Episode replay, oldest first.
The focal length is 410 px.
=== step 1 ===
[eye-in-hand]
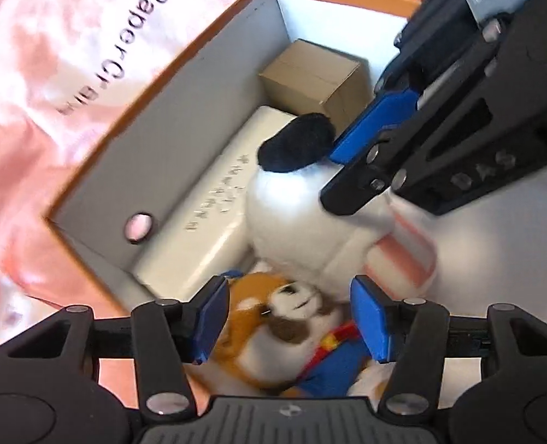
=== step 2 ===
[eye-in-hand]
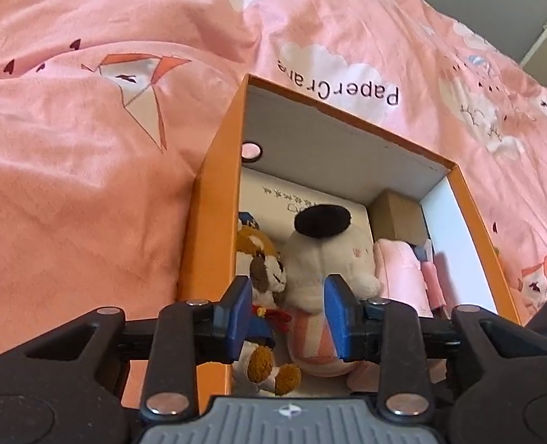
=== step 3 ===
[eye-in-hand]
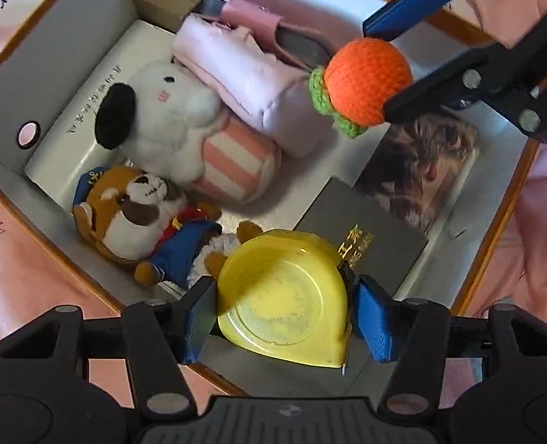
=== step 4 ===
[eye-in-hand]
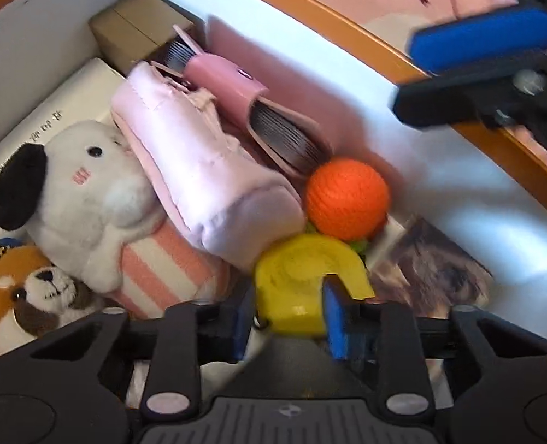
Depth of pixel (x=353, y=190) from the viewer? 19.6 centimeters
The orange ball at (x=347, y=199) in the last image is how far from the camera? 19.5 centimeters
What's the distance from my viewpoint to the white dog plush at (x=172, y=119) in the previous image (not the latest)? 22.4 centimeters
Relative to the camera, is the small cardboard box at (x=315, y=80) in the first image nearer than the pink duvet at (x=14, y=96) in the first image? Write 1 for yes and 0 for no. 1
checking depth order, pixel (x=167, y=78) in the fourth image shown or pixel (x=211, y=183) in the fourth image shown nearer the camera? pixel (x=211, y=183) in the fourth image shown
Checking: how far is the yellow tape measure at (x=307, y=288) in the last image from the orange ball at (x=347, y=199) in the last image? 5.0 centimeters
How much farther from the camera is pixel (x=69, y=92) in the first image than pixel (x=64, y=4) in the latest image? 15.3 centimeters
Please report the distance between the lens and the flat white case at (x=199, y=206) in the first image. 26.0 centimeters
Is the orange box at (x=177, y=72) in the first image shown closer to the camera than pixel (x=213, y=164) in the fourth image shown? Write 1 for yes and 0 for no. 0
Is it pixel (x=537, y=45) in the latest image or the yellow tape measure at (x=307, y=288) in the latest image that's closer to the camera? pixel (x=537, y=45) in the latest image
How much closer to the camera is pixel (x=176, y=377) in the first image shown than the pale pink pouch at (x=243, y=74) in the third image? 13.9 centimeters
